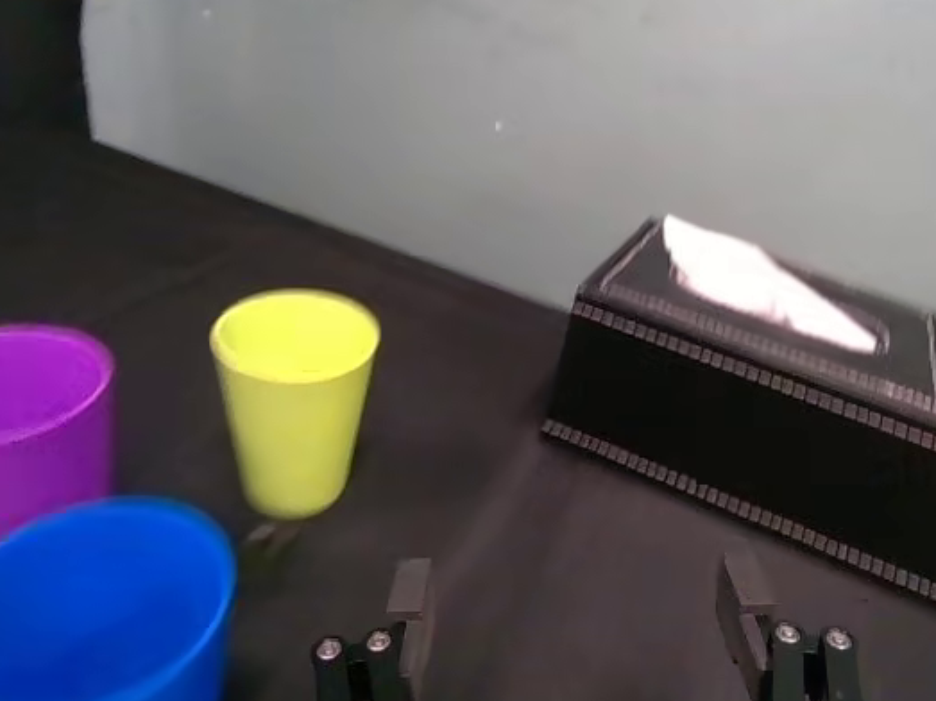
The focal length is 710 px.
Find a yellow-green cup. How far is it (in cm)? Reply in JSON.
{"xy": [297, 396], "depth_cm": 26.4}
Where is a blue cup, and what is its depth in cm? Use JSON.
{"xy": [86, 626], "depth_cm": 20.5}
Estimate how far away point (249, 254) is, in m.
0.502
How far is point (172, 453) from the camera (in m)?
0.329
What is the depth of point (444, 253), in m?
0.849
